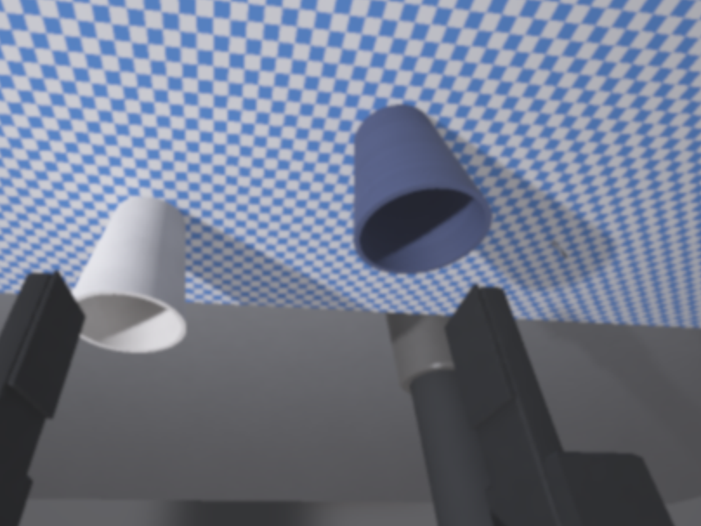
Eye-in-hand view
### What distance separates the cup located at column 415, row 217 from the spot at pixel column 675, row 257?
Close to 268 millimeters.

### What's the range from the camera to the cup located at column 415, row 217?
Depth: 267 millimeters.

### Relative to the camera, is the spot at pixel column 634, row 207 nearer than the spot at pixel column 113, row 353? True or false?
True

